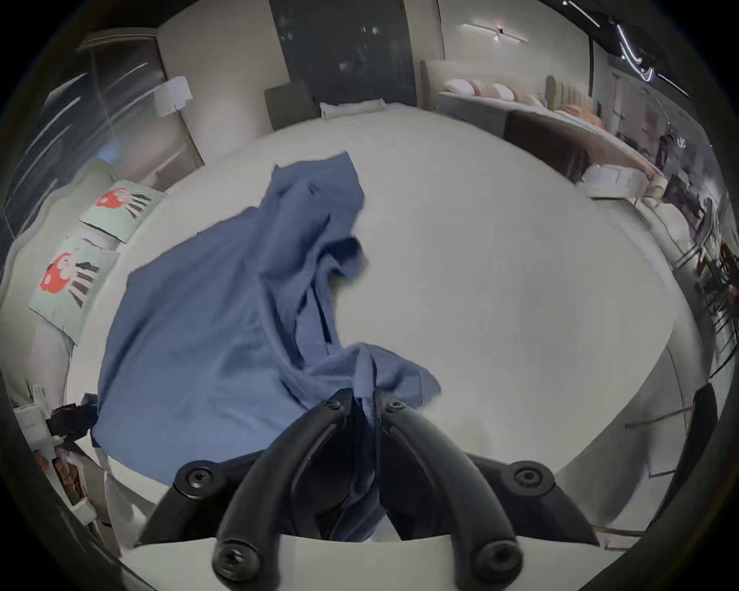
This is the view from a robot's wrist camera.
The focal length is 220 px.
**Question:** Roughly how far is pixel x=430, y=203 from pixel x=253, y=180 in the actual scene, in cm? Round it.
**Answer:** 43cm

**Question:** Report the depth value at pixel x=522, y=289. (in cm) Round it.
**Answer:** 17cm

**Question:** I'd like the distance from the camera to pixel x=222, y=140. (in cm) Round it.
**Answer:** 176cm

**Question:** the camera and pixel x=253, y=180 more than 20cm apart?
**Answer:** yes

